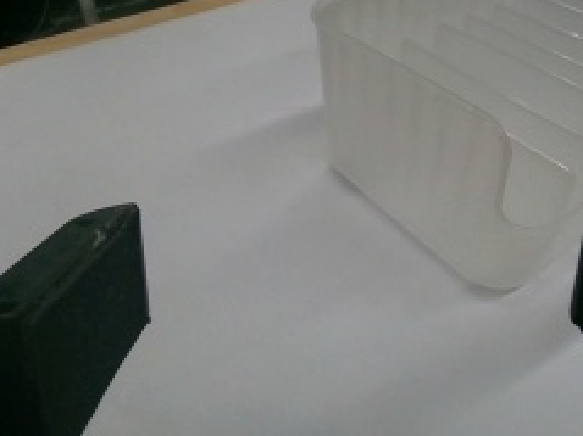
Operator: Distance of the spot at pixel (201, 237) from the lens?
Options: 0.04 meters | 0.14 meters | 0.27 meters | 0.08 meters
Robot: 0.27 meters
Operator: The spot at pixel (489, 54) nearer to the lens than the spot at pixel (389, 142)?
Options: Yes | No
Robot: No
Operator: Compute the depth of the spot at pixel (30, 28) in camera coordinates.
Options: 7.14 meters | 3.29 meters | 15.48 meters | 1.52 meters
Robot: 1.52 meters
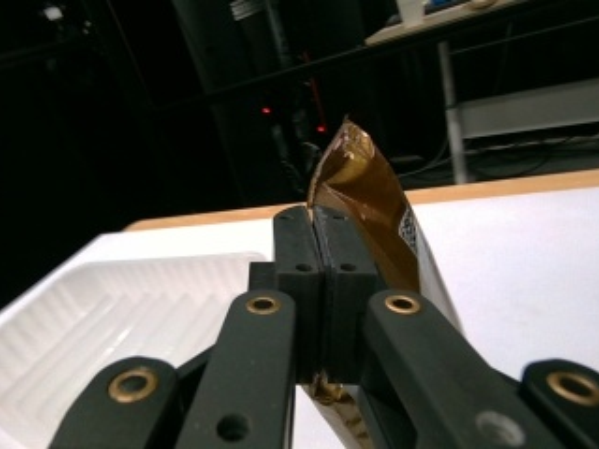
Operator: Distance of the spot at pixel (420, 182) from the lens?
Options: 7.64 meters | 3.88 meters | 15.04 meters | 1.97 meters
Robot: 1.97 meters
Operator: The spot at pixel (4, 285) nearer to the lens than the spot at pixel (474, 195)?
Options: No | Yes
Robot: No
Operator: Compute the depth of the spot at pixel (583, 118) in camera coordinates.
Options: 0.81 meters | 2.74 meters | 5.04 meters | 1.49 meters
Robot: 1.49 meters
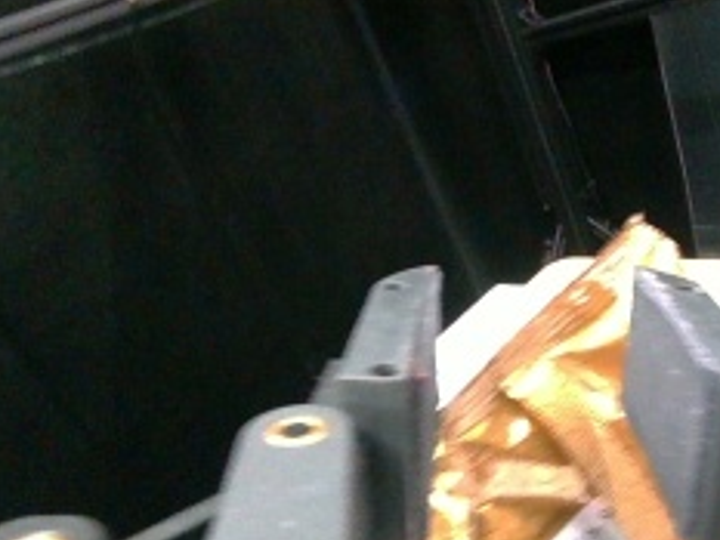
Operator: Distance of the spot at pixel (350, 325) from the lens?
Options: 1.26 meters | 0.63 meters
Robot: 1.26 meters
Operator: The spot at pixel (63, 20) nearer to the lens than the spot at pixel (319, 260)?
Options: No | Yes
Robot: Yes
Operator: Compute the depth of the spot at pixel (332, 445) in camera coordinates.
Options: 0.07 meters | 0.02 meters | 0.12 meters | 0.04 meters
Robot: 0.07 meters
